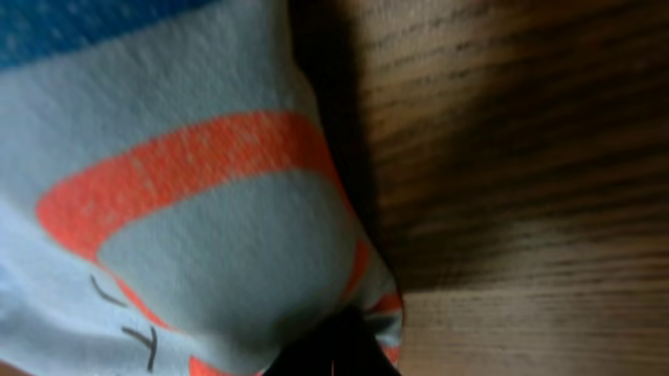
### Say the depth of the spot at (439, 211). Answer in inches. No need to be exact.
3

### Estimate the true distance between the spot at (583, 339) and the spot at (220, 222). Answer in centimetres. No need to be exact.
9

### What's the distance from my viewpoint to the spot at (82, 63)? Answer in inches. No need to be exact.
2

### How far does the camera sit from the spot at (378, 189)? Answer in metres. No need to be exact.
0.08

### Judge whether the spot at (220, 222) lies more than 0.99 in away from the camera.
Yes

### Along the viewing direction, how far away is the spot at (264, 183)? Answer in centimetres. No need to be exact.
6

